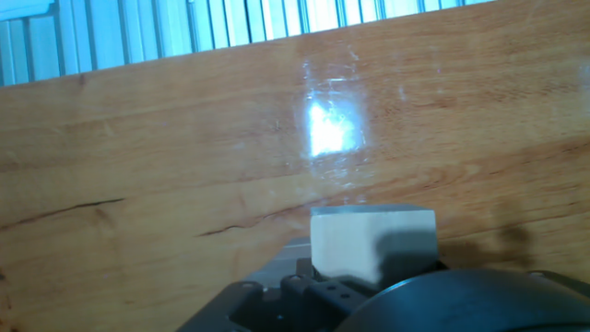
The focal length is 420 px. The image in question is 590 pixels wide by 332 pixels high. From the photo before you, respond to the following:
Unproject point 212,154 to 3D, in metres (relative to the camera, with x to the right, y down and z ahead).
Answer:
(-0.109, -0.016, 0.512)

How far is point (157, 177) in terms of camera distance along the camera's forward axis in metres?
0.520

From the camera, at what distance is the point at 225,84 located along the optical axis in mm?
512

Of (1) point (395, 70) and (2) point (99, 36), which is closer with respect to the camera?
(1) point (395, 70)

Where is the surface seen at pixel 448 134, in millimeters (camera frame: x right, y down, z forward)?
(169, -38, 478)

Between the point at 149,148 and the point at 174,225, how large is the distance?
102mm

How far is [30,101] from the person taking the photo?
0.542 meters

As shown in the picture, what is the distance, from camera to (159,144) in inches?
20.48

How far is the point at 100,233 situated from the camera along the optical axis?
527 mm

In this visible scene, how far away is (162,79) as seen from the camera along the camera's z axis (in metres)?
0.521

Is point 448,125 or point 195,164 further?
point 195,164

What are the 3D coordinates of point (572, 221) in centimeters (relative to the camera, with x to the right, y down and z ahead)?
(29.8, 5.9, 46.0)

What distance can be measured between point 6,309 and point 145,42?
0.389 m

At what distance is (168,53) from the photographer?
524 millimetres

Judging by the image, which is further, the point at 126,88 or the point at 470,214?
the point at 126,88

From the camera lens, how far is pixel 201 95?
51.5cm

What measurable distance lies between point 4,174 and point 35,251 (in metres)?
0.109

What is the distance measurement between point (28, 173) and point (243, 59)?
0.317m

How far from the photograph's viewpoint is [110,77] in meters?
0.530

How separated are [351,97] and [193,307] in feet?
1.047

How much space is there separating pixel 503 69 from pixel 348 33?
18.1 centimetres
